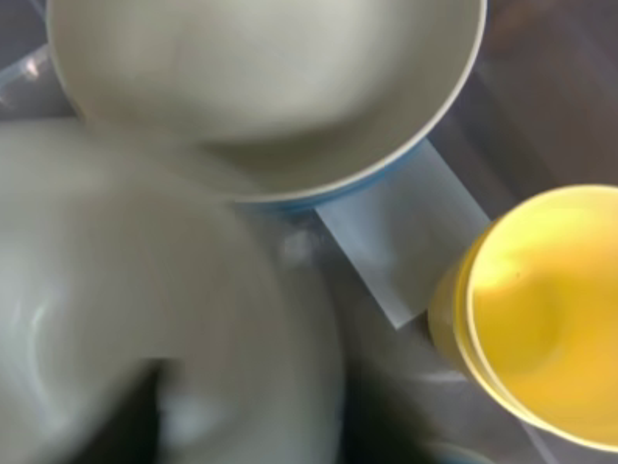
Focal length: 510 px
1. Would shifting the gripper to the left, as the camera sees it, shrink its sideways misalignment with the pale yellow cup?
no
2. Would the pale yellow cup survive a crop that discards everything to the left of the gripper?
yes
